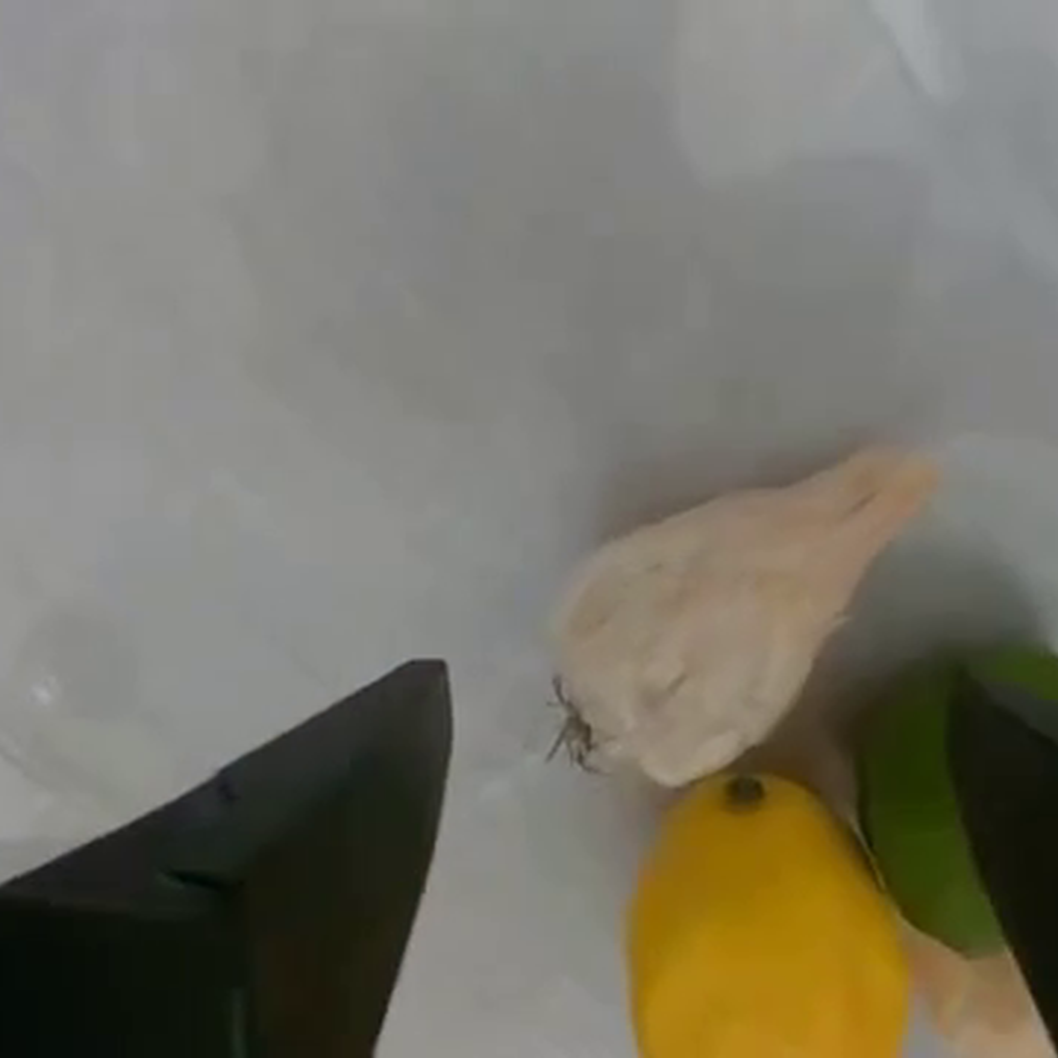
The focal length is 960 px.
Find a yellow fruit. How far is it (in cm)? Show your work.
Position in the image: (768, 965)
Edge pixels: (630, 915), (891, 915)
Span in the image = 891 - 630 = 261 px
Real span ~ 4.2 cm
Depth = focal length * real span / span in the image = 960 * 4.2 / 261 = 15.4 cm
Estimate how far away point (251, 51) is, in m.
0.126
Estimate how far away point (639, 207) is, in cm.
13.7
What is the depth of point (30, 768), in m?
0.178
